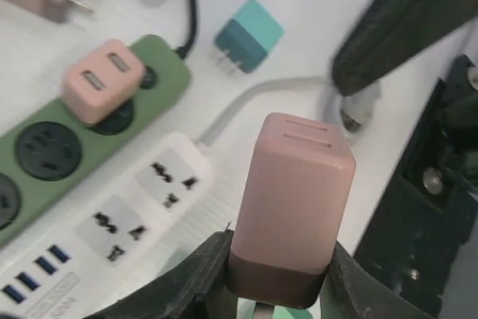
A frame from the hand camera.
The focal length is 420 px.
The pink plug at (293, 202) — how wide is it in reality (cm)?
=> 2.6 centimetres
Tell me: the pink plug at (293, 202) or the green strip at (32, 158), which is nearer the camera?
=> That's the pink plug.
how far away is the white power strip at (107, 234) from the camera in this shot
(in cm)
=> It's about 26.4 centimetres away.
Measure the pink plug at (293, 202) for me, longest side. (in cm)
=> It measures roughly 5.4 centimetres.
